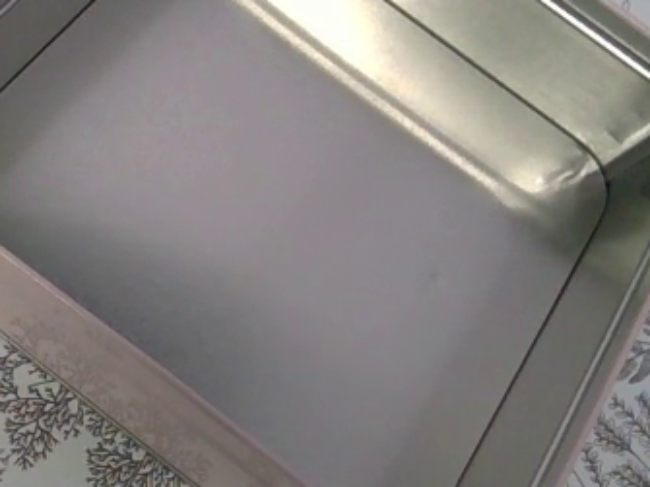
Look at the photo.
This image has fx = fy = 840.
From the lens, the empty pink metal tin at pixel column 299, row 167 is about 280 mm away.
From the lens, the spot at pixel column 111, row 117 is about 260 mm away.
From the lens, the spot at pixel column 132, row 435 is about 226 mm away.
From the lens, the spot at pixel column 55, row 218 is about 241 mm away.
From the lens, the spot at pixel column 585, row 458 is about 278 mm away.
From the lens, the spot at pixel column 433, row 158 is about 302 mm away.
